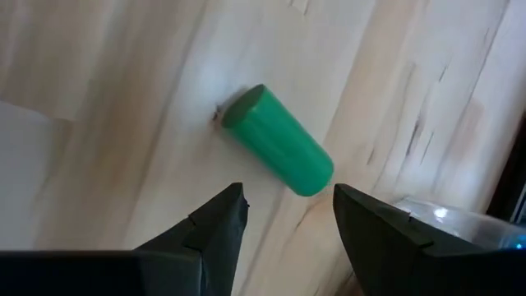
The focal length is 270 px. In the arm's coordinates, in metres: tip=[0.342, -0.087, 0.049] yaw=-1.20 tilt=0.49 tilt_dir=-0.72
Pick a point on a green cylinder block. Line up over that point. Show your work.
Green cylinder block: at (278, 154)
Going straight down, the gripper lands at: (248, 170)
Offset right in the image ≈ 0.005 m
Offset up in the image ≈ 0.014 m
Image right, in the arm's axes = (cos(yaw), sin(yaw)) = (cos(-1.20), sin(-1.20)) = (0.362, -0.932)
Image up, in the arm's axes = (-sin(yaw), cos(yaw)) = (0.932, 0.362)
Move = offset right × image right + offset up × image up = 0.005 × (0.362, -0.932) + 0.014 × (0.932, 0.362) = (0.015, 0.000) m
Goal = tip + move = (0.342, -0.087) + (0.015, 0.000) = (0.357, -0.087) m
Length of the move = √(0.015² + 0.000²) = 0.015 m
Lined up already (within 0.02 m)? 0.015 < 0.02, so yes
